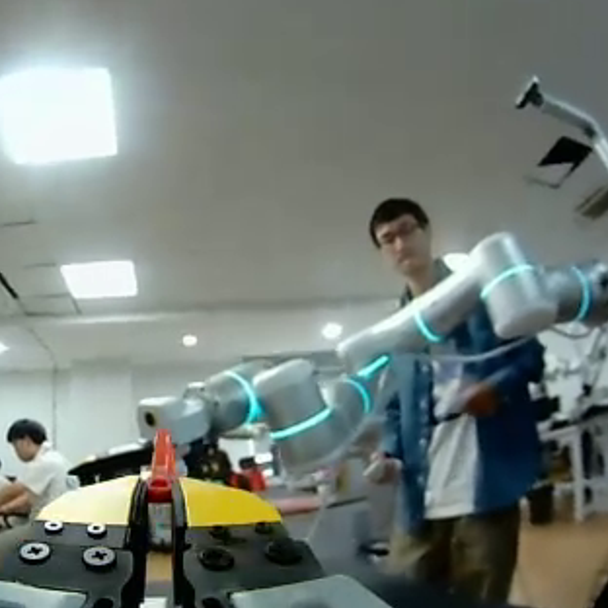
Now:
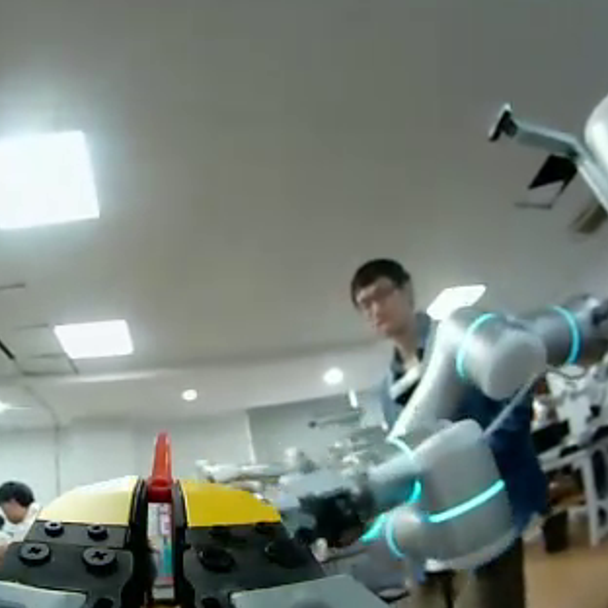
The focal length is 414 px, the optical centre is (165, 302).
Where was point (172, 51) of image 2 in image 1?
out of view
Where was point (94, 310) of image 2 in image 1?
[103, 250]
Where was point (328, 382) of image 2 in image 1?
[326, 336]
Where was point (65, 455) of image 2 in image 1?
[62, 397]
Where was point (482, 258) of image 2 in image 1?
[487, 227]
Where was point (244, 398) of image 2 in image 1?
[243, 346]
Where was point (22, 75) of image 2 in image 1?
[49, 9]
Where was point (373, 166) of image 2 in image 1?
[389, 124]
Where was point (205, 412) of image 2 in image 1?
[204, 357]
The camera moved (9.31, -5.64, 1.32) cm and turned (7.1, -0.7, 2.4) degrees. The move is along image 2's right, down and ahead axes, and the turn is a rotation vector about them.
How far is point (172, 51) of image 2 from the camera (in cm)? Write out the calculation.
In image 1: out of view, so can't triangulate
Depth by eye ≈ 147.3 cm
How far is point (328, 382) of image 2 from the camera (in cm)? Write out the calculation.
In image 1: (326, 336)
Lens distortion: too large to triangulate
Depth by eye ≈ 497.1 cm
